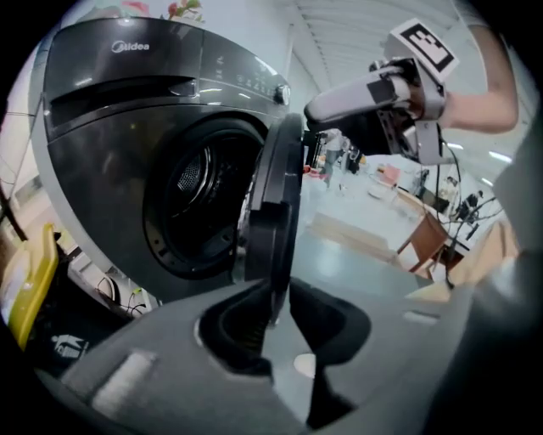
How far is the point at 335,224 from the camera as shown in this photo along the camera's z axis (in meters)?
1.31

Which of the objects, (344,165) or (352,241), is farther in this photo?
(344,165)

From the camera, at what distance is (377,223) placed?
1740 mm

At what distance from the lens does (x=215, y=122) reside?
7.16 inches

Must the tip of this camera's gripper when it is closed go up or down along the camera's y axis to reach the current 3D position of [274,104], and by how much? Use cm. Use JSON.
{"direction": "up", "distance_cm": 36.9}

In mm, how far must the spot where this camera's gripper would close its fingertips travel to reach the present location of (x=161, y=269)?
259

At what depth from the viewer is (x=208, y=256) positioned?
1.148ft

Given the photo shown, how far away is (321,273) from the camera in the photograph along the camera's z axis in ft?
2.51

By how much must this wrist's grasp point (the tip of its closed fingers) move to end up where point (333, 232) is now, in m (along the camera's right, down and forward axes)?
(0.526, 0.106, 1.037)

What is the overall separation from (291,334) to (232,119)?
2.378 feet

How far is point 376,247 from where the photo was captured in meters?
1.08

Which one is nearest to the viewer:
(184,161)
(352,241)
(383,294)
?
(184,161)

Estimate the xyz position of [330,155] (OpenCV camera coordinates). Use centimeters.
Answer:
(102.1, -114.7, 219.2)

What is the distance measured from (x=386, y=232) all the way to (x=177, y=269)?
2300mm

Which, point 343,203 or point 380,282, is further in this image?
point 343,203

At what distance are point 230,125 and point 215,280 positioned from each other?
43.8 centimetres

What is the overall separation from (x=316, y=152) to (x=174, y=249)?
9.362 feet

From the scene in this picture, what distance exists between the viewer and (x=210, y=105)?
0.512 ft

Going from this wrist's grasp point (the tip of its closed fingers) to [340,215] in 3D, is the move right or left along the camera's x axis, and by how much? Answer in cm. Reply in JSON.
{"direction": "right", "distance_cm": 93.7}

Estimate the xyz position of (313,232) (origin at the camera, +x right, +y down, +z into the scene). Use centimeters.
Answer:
(32.4, 14.8, 109.3)

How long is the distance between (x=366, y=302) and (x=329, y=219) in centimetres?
94.0

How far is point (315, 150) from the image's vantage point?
7.864 feet

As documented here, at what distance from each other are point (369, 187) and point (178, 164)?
13.650ft

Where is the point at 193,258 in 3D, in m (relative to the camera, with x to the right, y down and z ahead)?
(-0.220, 0.114, 0.293)

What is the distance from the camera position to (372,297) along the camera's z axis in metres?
0.63

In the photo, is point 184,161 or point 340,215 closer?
point 184,161

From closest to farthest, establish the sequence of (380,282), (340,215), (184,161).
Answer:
(184,161)
(380,282)
(340,215)
